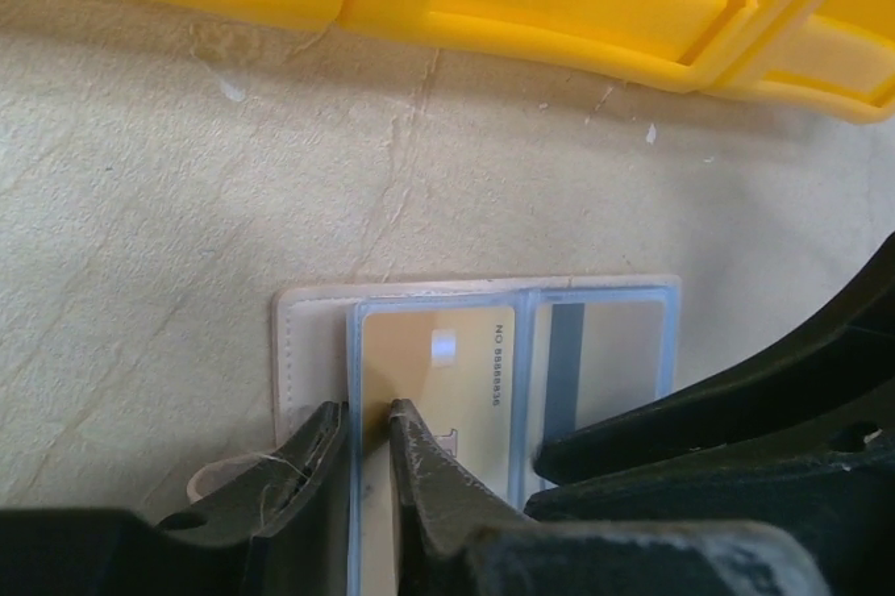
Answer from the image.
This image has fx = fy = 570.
Does the distance from the fingertips to the yellow three-compartment plastic bin at (837, 55), in a straight line, come to at most 50 centimeters? Return a boolean. True
Based on the image, should the gripper go left or right to retreat from the tan credit card at (437, 351)? Left
With respect to the image's vertical axis, is the yellow three-compartment plastic bin at (837, 55) displaced down or up from the tan credit card at (437, 351)? Up
